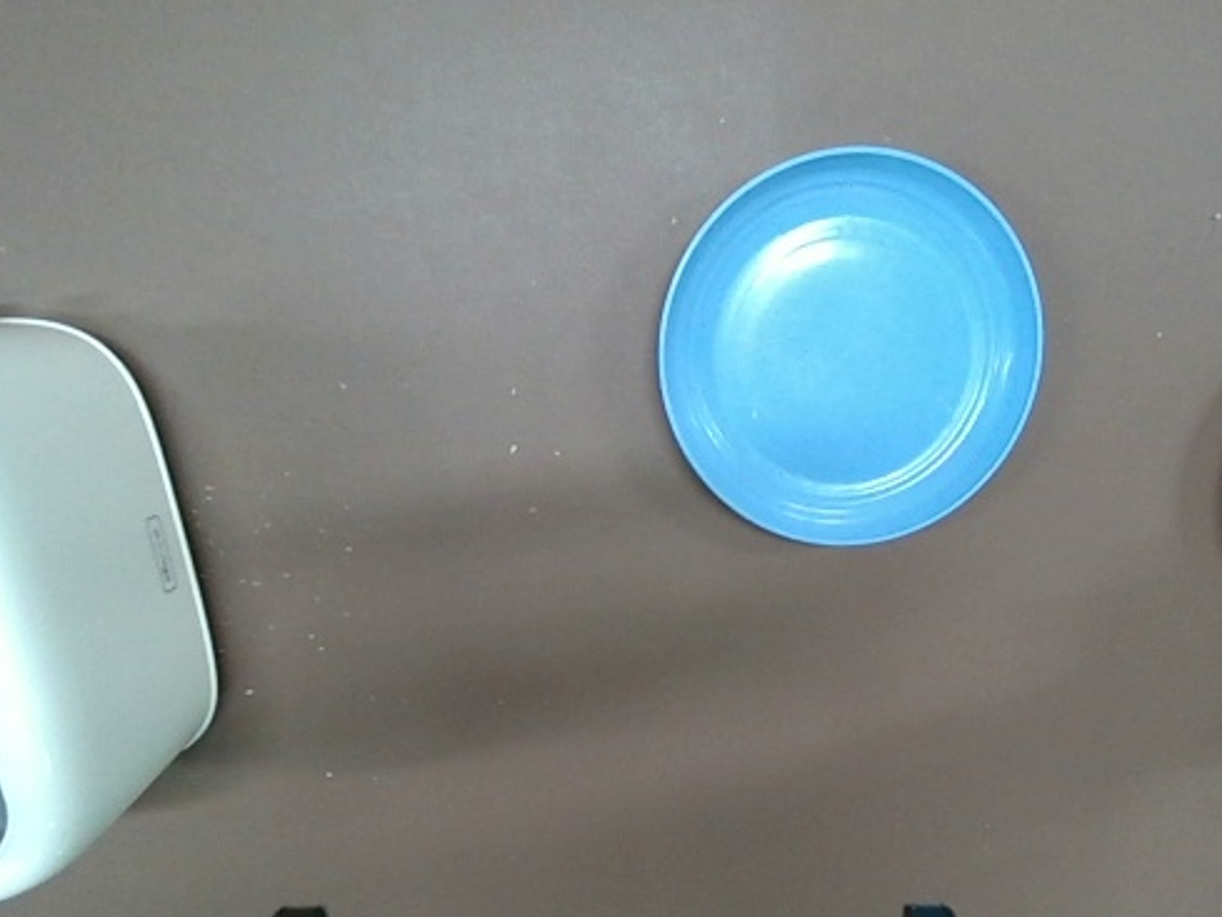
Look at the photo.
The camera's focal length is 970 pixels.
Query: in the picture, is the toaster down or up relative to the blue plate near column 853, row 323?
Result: down
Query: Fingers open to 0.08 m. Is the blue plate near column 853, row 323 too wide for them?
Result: yes
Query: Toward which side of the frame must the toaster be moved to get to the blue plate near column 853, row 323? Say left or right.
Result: right
